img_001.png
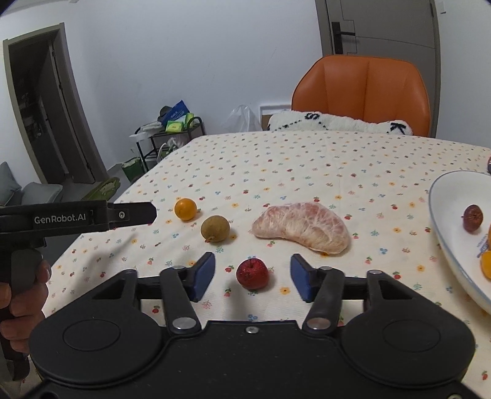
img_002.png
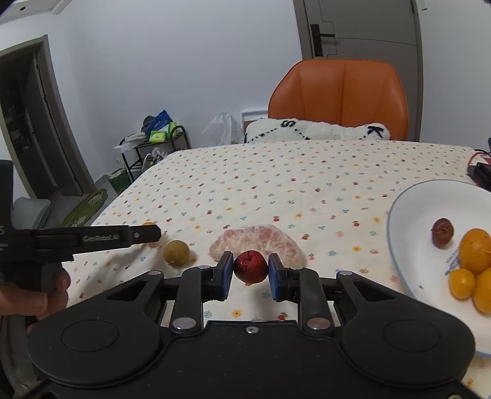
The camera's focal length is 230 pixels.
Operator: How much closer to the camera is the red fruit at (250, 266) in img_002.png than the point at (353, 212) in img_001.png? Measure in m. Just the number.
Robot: 0.097
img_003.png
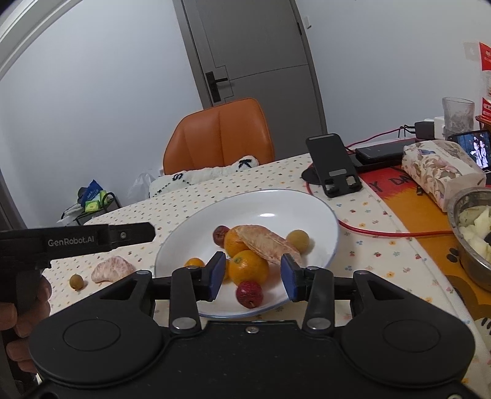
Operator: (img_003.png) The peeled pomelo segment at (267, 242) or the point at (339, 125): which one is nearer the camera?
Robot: peeled pomelo segment at (267, 242)
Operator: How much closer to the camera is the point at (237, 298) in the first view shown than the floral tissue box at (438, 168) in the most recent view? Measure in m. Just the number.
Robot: 0.063
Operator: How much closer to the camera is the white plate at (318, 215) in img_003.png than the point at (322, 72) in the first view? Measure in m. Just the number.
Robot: 0.434
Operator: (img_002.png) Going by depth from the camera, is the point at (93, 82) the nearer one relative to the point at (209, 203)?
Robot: No
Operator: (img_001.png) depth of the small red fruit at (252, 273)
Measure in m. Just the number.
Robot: 0.165
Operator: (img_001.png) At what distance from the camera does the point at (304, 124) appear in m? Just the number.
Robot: 0.681
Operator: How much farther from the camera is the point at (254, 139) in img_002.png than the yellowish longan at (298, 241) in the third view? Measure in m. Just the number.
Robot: 0.506
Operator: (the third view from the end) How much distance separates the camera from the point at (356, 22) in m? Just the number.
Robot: 1.047
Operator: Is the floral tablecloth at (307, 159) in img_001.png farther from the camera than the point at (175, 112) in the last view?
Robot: No
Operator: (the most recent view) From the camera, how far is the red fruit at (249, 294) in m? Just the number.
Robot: 0.188
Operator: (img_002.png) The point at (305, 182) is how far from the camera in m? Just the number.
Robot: 0.313
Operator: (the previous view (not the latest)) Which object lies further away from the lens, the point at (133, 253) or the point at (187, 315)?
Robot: point at (133, 253)
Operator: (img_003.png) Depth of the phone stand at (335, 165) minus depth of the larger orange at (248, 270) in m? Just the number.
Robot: 0.153
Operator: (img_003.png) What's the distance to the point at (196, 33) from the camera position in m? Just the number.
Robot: 1.318
